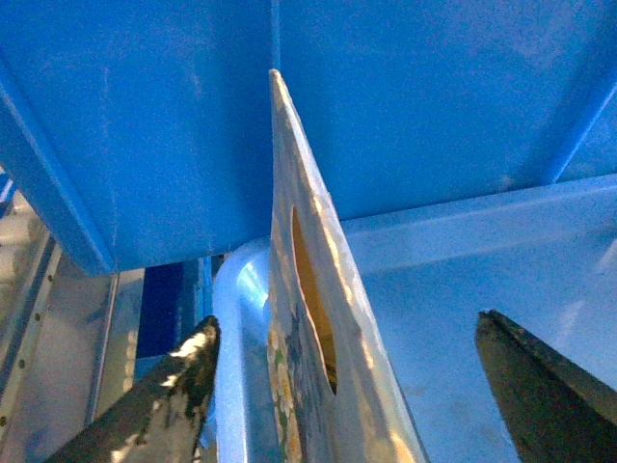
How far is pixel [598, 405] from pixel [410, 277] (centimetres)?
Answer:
18.1 centimeters
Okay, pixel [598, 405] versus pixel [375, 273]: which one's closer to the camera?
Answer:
pixel [598, 405]
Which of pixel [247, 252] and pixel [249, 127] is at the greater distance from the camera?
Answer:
pixel [247, 252]
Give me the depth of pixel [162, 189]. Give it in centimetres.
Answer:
19.2 centimeters
